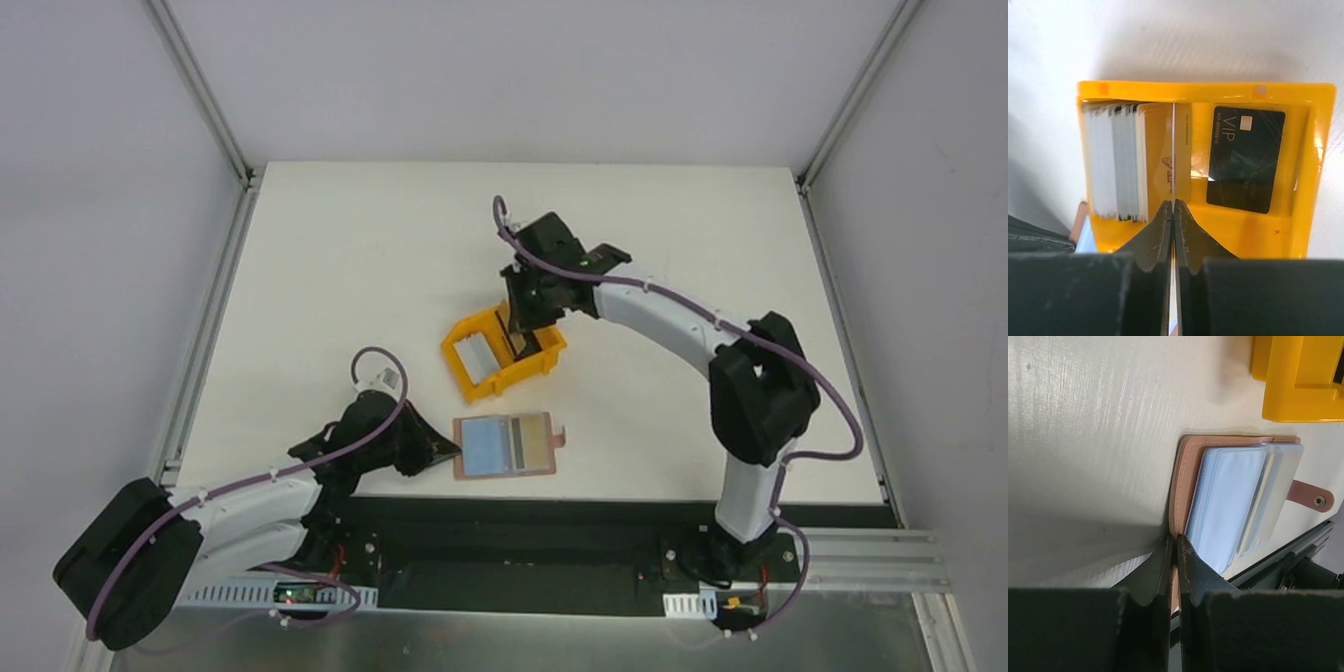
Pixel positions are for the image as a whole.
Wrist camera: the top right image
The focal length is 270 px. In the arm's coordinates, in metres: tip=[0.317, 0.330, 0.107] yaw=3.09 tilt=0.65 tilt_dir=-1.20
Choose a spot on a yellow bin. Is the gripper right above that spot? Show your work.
Yellow bin: at (1203, 91)
Where the gripper would land: (1205, 162)
Error right in the picture: about 0.014 m
Error up in the picture: about 0.059 m
Picture right, in the arm's axes = (cos(yaw), sin(yaw)) = (cos(3.09), sin(3.09)) = (-0.999, 0.052)
Picture up, in the arm's axes = (-sin(yaw), cos(yaw)) = (-0.052, -0.999)
Move = error right * picture right + error up * picture up = 0.014 * (-0.999, 0.052) + 0.059 * (-0.052, -0.999) = (-0.017, -0.058) m
Target = tip + move = (0.317, 0.330) + (-0.017, -0.058) = (0.300, 0.272) m
Distance to move = sqrt((-0.017)^2 + (-0.058)^2) = 0.060 m
Lined up (within 0.02 m)? 0.060 >= 0.02, so no
